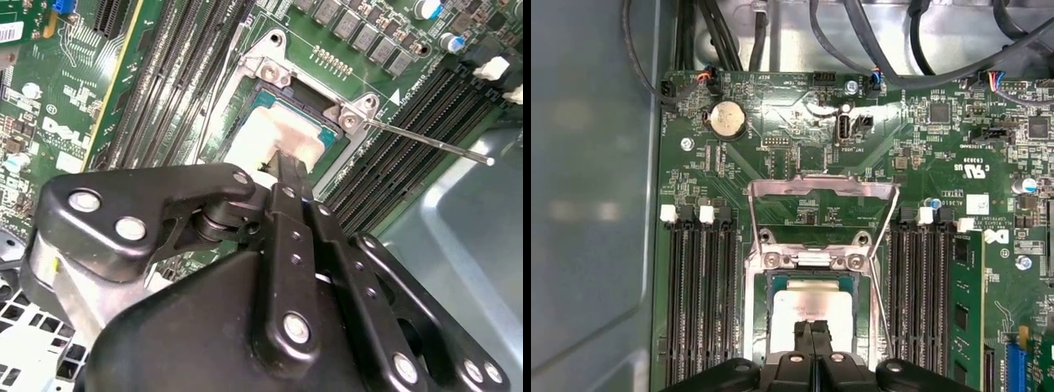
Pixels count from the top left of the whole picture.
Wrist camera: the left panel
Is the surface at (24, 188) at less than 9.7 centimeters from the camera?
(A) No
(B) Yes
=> A
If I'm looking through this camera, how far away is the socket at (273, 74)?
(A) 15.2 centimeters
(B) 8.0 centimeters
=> A
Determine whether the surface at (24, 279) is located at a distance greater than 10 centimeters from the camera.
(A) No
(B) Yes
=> A
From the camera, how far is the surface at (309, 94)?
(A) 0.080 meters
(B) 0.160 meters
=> B
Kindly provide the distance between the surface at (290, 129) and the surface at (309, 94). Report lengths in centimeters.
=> 1.9 centimeters
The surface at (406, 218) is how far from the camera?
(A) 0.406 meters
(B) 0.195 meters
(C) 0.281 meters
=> B
